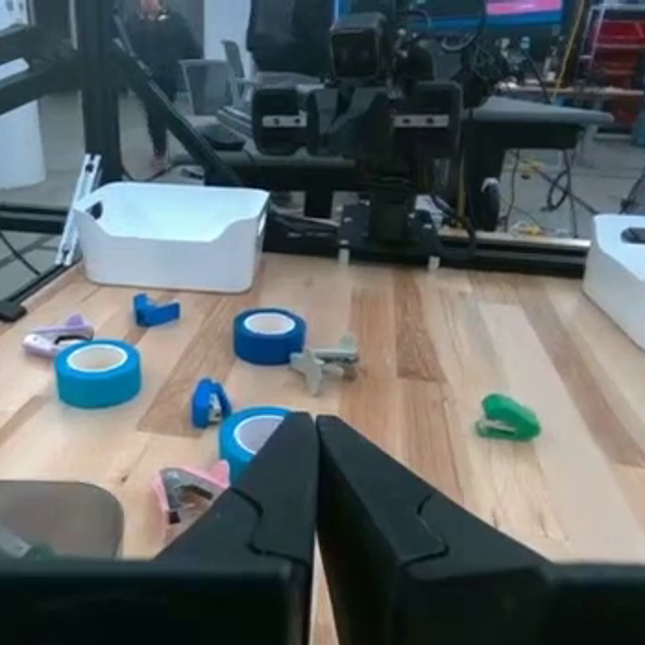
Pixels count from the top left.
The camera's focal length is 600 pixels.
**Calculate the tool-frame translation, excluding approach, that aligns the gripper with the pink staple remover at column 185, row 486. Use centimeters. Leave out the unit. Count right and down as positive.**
(-5.2, 14.6)

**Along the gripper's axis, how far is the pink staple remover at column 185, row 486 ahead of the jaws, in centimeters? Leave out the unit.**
19.4

